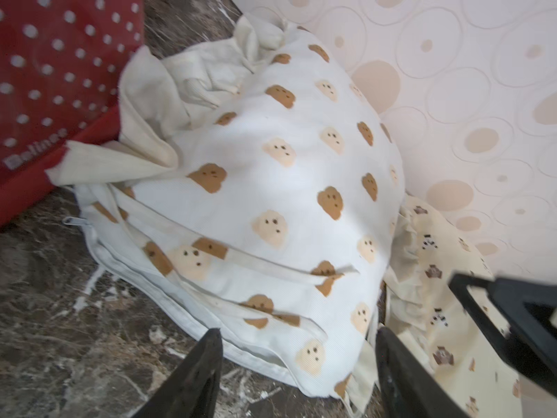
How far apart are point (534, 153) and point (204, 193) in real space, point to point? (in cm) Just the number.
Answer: 63.5
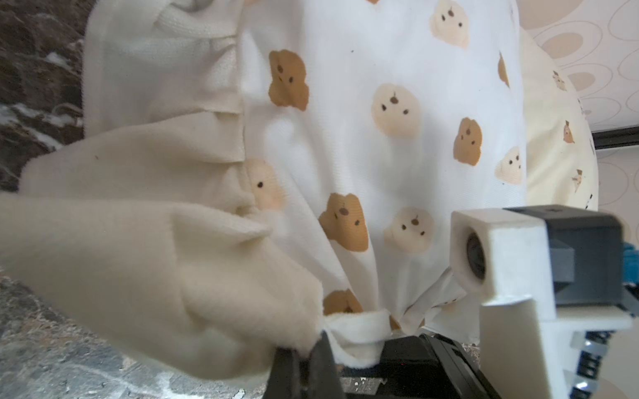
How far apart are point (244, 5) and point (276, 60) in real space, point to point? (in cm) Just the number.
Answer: 3.4
